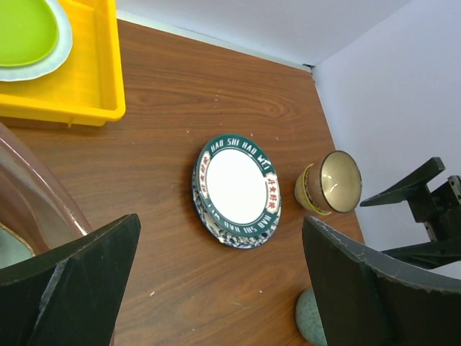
[request] Determine whether a 70 centimeters forward translation of the gripper moves the fingertips beyond the point level with the yellow tray seen at <82, 94>.
[reply] Yes
[request] If the fingertips moved straight toward the lime-green plate seen at <29, 34> and could travel 20 centimeters, would they reach it?
[reply] No
[request] Judging by the image, which way, down or up, should the yellow tray seen at <82, 94> go to reach the lime-green plate seen at <29, 34>?
[reply] Up
[request] What's the horizontal direction, as seen in this image, that the yellow tray seen at <82, 94> should be moved to line up with the gripper?
[reply] Right
